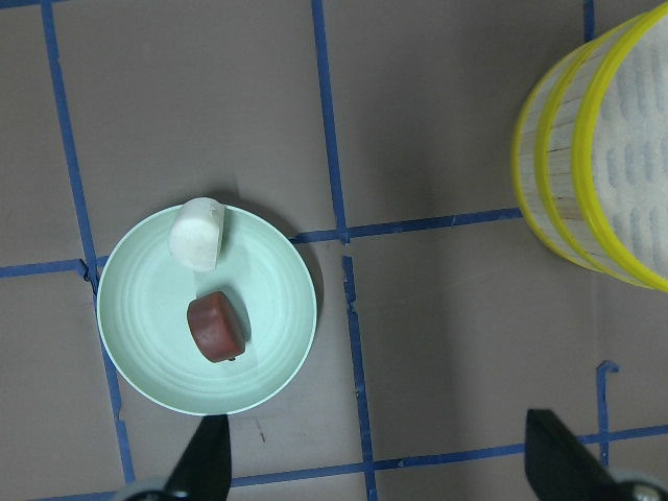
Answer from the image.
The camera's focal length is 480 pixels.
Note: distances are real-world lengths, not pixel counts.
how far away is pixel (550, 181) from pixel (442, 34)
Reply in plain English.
The distance is about 17.0 cm.
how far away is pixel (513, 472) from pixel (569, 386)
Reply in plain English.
roughly 10.6 cm
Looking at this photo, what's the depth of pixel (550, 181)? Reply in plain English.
38.4 cm or so.
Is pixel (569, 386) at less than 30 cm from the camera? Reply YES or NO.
NO
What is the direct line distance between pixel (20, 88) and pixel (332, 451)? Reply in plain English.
It comes to 45.7 cm.
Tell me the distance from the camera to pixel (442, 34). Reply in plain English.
It's 44.1 cm away.
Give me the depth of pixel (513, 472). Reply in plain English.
Somewhere near 49.6 cm.
